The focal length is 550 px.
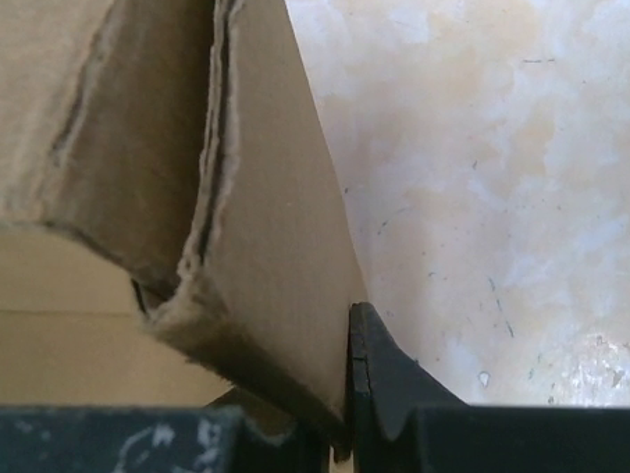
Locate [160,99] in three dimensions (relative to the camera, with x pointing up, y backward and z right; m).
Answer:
(0.016, -0.064, -0.018)

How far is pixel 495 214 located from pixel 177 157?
0.560 feet

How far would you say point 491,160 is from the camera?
8.43 inches

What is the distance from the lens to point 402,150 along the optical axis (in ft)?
0.734

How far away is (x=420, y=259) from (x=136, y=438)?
0.191 metres

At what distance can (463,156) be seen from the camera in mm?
217

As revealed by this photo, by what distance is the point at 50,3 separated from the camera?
0.065 m

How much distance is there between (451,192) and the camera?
0.217 metres

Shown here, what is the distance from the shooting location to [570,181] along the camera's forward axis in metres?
0.205

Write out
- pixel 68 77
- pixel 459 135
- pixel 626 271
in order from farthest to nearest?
pixel 459 135 → pixel 626 271 → pixel 68 77

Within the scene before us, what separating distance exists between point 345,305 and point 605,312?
0.123m

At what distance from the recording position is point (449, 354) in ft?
0.686

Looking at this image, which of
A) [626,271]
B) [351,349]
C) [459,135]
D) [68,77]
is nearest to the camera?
[68,77]

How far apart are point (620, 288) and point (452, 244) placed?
2.55 inches

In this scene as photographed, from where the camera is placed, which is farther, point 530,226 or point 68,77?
point 530,226

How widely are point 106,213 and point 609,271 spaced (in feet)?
0.644

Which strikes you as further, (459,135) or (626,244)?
(459,135)

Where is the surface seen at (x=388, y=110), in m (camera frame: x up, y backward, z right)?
(0.053, -0.227, 0.031)

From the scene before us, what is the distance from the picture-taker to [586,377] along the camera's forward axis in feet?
0.641

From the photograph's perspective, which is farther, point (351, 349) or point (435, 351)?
point (435, 351)

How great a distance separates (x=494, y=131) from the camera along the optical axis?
0.215 m

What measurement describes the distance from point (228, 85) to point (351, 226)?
0.158 metres

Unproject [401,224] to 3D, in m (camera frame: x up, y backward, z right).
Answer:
(0.005, -0.220, 0.035)
